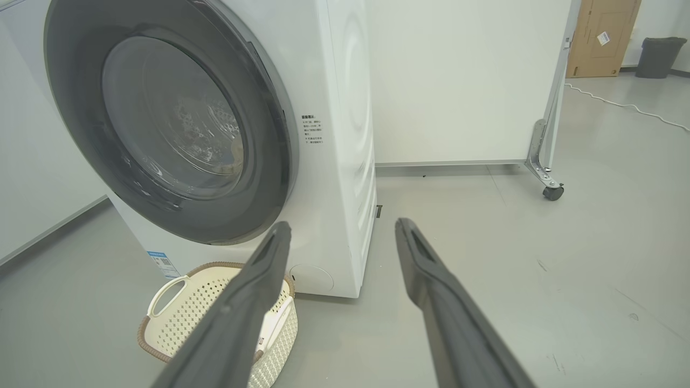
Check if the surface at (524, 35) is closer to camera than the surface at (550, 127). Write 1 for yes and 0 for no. 1
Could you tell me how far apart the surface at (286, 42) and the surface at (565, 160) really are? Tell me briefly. My estimate is 131.8 cm.
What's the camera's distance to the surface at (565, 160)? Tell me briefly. Approximately 115.0 cm.
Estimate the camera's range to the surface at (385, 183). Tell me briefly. Roughly 115.3 cm.
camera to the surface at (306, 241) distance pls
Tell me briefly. Roughly 56.5 cm.
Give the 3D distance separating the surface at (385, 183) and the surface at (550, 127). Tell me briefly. 67.5 cm or so.
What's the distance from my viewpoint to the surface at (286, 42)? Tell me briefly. 36.9 cm or so.
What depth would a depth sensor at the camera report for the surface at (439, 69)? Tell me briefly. Maybe 92.9 cm.
